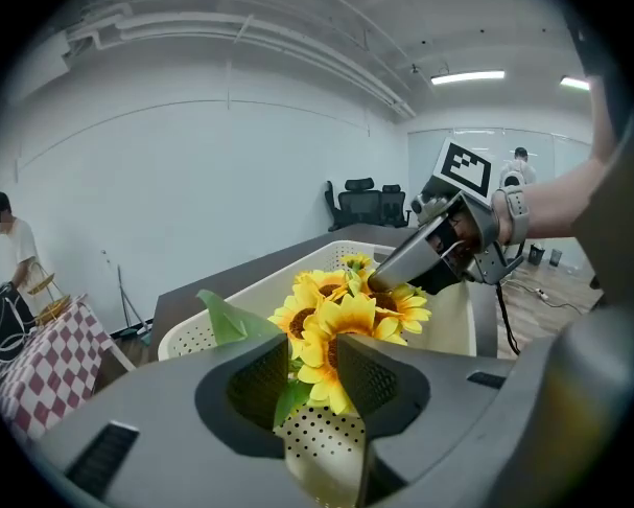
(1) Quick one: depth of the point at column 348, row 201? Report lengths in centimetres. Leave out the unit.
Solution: 177
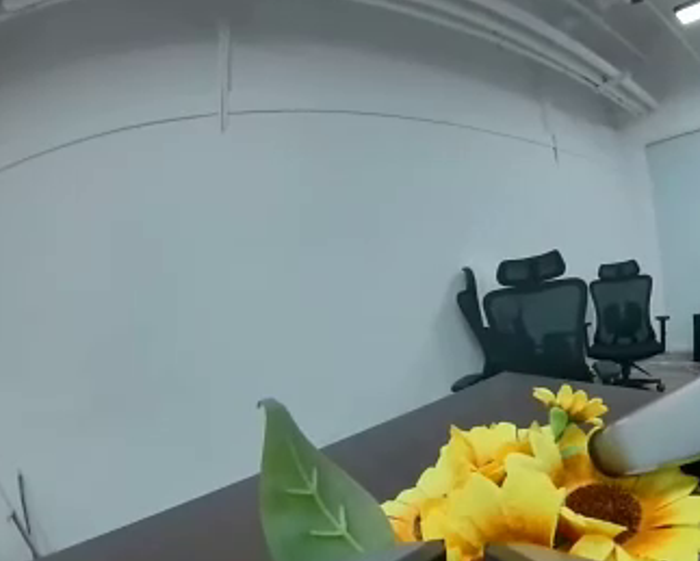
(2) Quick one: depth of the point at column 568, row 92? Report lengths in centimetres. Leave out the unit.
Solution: 251
